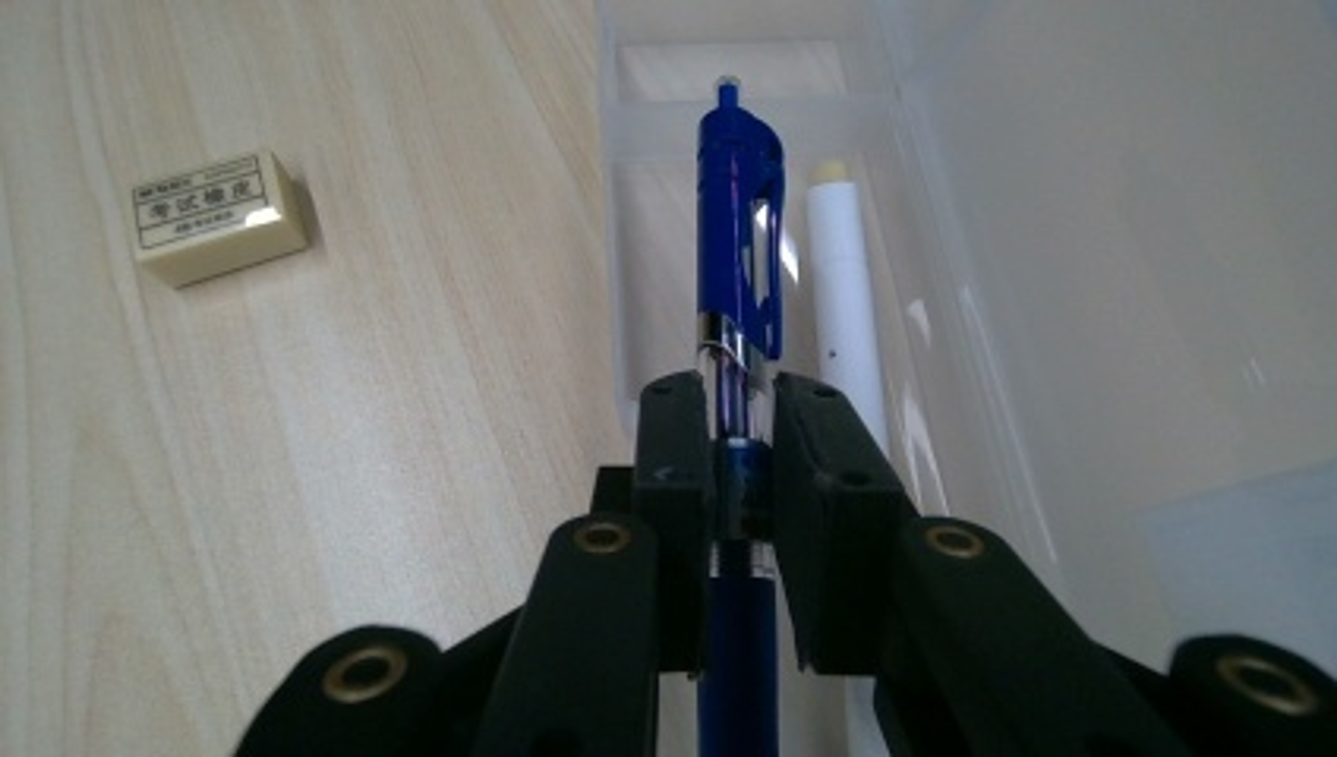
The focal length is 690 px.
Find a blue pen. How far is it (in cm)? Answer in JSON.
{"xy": [739, 156], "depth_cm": 11.2}
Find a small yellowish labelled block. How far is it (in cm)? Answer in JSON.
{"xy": [216, 212], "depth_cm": 15.1}
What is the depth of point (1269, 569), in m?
0.089
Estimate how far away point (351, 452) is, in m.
0.145
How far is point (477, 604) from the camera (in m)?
0.135
